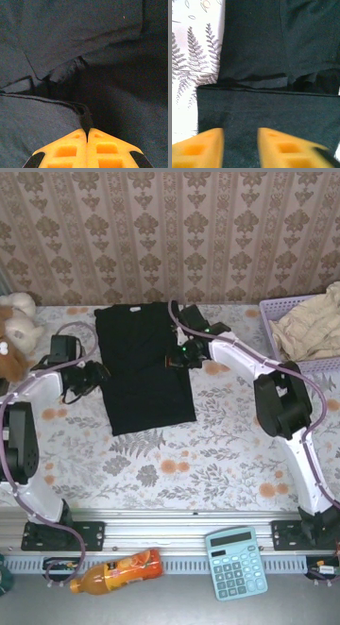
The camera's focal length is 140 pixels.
Input: Does aligning the hand with the flat black garment at (279, 41) involve moving right?
Output: Yep.
Input: Determine the axial distance between the fingertips and the flat black garment at (279, 41). (in cm)
Output: 11.0
